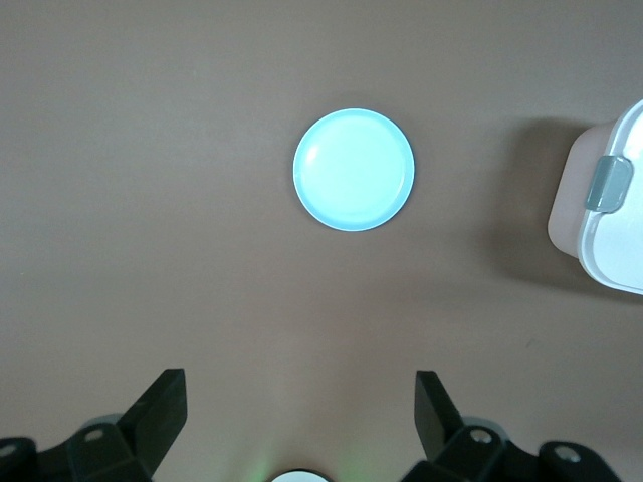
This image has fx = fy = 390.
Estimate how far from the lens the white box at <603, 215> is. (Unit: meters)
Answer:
around 0.457 m
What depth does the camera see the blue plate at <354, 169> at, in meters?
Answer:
around 0.611 m
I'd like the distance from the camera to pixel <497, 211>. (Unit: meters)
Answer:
around 0.615 m
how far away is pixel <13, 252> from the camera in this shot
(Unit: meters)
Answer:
around 0.674 m
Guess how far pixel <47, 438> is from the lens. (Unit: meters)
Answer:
around 0.736 m
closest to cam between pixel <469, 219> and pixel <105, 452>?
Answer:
pixel <105, 452>
